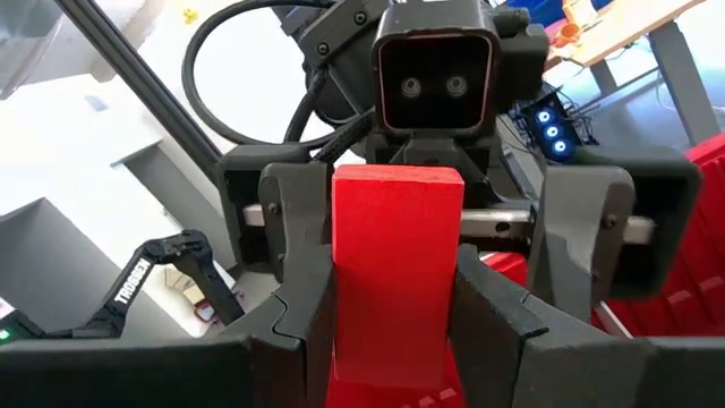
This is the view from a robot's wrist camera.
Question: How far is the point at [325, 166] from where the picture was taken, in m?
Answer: The point at [325, 166] sits about 0.148 metres away.

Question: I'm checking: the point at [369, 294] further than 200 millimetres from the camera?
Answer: no

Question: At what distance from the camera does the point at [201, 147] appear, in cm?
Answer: 56.6 centimetres or so.

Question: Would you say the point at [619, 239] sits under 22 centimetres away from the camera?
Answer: yes

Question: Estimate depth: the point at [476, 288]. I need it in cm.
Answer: It's about 7.8 centimetres away.

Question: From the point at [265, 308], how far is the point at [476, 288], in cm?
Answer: The distance is about 4.3 centimetres.

